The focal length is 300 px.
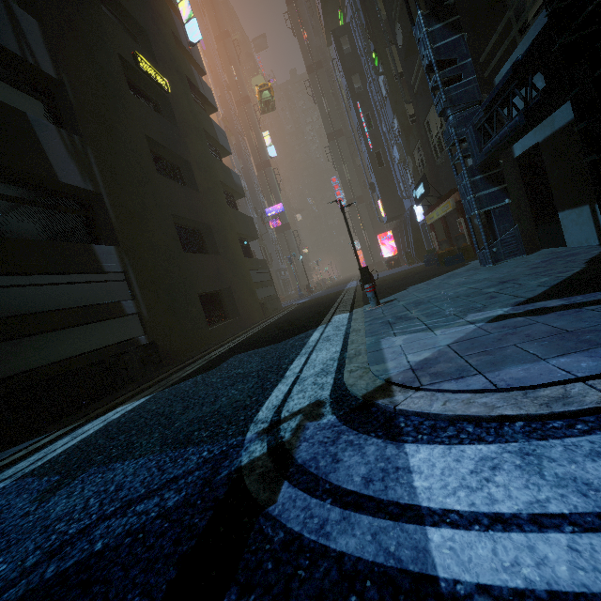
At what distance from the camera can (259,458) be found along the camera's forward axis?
208cm

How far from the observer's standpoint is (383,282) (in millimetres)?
14305

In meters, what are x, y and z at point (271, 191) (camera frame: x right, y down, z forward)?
(-4.00, -15.28, 41.97)

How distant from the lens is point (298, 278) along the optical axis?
139ft

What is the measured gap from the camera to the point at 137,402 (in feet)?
16.9

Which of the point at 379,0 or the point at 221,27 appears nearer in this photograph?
the point at 379,0

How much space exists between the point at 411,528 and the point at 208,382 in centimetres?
427

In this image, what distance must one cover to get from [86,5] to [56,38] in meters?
3.14

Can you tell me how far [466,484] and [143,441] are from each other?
121 inches

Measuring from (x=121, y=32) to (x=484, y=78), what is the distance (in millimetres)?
12939

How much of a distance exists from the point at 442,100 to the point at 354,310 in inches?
227

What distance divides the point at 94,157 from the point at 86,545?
9.48 metres

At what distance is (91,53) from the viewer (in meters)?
9.40

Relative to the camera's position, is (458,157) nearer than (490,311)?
No

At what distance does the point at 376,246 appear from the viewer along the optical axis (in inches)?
1572

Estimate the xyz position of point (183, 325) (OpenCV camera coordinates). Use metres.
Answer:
(-3.82, 0.81, 9.81)

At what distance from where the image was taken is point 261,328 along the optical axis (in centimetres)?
1129

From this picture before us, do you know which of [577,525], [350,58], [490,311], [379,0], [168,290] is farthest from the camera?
[350,58]

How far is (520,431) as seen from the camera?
1.59 meters

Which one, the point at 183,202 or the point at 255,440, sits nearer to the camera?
the point at 255,440

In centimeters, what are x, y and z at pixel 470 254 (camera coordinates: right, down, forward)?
(669, -183, 1185)

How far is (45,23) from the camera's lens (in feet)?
26.1

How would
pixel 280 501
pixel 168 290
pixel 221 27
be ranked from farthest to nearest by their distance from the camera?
pixel 221 27
pixel 168 290
pixel 280 501
